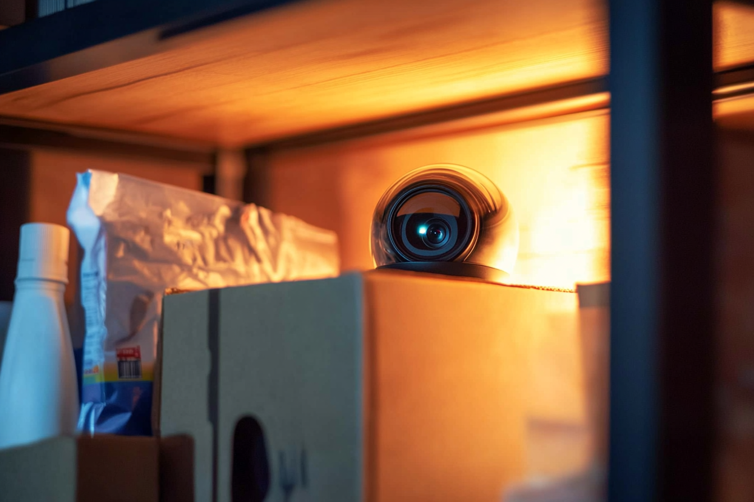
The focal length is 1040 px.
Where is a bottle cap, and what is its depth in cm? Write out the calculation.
Location: (44, 252)
Opposite edges: (43, 223), (44, 278)
Size in the image = √((44 - 43)² + (278 - 223)²) = 55 px
True size ≈ 3.7 cm
Distance from the camera = focal length · true size / size in the image = 1040 · 3.7 / 55 = 70.0 cm
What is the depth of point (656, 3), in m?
0.51
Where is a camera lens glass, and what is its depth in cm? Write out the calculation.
Location: (431, 225)
Opposite edges: (390, 233), (470, 217)
Size in the image = √((470 - 390)² + (233 - 217)²) = 82 px
True size ≈ 5.2 cm
Distance from the camera = focal length · true size / size in the image = 1040 · 5.2 / 82 = 66.0 cm
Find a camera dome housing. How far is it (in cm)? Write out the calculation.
Location: (445, 224)
Opposite edges: (375, 215), (518, 235)
Size in the image = √((518 - 375)² + (235 - 215)²) = 144 px
True size ≈ 9.3 cm
Distance from the camera = focal length · true size / size in the image = 1040 · 9.3 / 144 = 67.2 cm
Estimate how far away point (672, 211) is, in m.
0.51
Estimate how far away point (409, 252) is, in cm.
66.9
